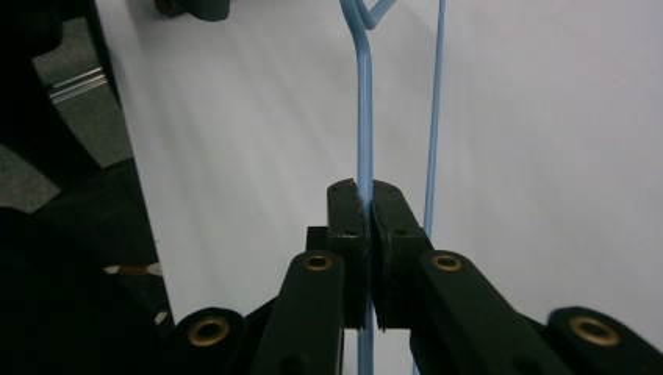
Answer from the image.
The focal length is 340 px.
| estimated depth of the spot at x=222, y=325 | 56 millimetres |
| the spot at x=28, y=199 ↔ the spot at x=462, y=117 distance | 1329 millimetres |
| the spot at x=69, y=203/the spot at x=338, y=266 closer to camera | the spot at x=338, y=266 |
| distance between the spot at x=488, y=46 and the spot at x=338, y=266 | 282 millimetres |
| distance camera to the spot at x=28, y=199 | 1063 millimetres |
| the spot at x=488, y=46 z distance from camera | 281 millimetres |
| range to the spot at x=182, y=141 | 266 millimetres |
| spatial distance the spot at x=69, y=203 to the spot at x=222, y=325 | 398 millimetres |
